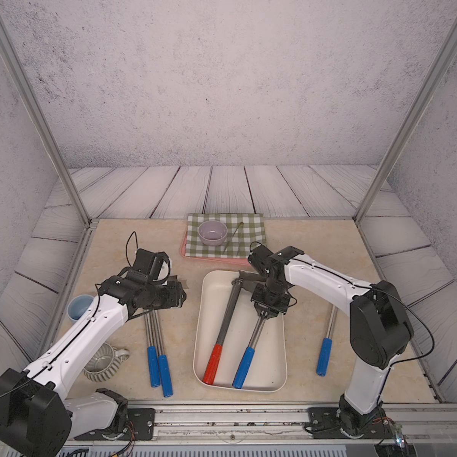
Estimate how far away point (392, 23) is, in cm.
75.5
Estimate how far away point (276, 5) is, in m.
0.727
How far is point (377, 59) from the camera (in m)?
0.815
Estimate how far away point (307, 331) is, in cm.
91.3
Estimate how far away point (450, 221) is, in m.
0.804
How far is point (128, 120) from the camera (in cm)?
94.7
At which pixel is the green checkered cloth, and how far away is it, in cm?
(238, 226), 118.8 cm
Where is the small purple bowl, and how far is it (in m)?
(208, 231), 1.140 m
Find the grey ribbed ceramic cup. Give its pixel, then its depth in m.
(103, 368), 0.770 m
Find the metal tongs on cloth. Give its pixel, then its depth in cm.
(240, 225), 118.8 cm
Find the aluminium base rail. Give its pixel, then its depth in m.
(176, 425), 0.758 m
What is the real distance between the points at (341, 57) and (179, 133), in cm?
52.6
